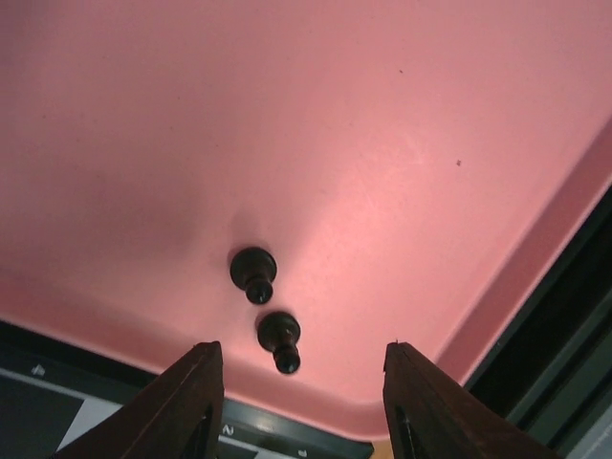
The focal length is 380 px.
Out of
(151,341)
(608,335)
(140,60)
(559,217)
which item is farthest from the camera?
(608,335)

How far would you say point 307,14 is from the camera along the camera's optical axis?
0.110 m

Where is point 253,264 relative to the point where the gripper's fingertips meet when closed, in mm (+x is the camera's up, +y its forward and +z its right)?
(24, 26, -16)

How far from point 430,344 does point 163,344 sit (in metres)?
0.107

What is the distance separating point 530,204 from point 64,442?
0.612 ft

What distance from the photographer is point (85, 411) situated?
11.7 centimetres

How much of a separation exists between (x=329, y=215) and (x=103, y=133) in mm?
74

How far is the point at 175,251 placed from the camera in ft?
0.400

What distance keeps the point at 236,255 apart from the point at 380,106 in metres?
0.069

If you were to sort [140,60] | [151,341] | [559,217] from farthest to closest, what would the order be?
1. [559,217]
2. [151,341]
3. [140,60]

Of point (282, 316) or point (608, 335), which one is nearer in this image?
point (282, 316)

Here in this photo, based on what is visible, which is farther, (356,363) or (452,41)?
(356,363)

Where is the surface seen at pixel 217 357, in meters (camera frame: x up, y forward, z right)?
(-0.031, 0.091, -0.021)

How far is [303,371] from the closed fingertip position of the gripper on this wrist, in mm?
55

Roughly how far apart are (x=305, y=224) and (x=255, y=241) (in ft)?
0.059

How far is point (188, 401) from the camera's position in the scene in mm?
70

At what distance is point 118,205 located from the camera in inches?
4.48

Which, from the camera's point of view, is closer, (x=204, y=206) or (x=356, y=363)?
(x=204, y=206)

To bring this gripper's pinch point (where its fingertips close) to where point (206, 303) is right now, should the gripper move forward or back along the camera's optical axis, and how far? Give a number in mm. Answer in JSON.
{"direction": "forward", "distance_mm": 34}

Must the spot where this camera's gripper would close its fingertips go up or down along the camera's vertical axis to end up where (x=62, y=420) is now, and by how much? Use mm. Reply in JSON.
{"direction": "down", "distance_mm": 25}

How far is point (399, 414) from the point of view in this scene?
83mm

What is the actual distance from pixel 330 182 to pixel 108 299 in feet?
0.271

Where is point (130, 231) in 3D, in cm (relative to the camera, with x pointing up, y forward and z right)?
(0.0, 11.7, -5.4)

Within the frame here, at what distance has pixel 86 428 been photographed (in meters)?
0.118

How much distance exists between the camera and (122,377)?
117 mm

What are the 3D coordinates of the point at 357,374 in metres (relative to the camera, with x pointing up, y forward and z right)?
(-0.059, 0.153, 0.022)

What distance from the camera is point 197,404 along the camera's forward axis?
0.075m
